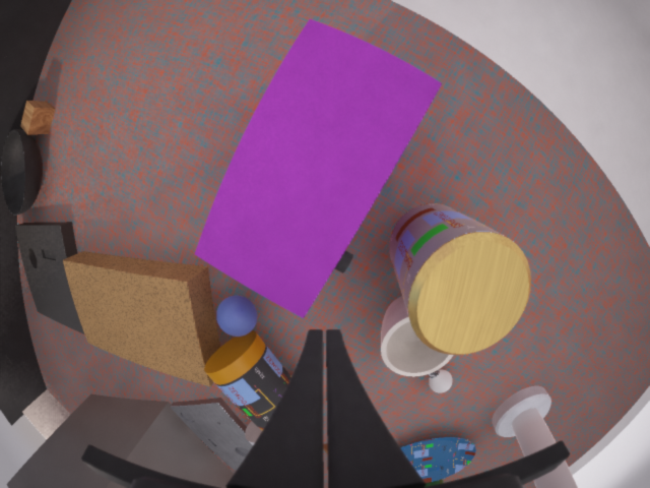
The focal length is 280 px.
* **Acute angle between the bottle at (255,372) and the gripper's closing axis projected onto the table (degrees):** 59
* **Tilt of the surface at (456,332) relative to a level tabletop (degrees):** 0
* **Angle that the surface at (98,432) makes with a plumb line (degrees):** 0
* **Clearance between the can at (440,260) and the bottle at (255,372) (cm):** 14
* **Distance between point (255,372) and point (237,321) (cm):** 5
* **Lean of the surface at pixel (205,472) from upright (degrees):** 0
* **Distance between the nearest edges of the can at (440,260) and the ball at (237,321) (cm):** 13
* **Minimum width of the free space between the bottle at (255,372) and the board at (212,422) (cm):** 7
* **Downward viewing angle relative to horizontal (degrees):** 73
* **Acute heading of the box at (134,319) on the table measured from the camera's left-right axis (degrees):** 1
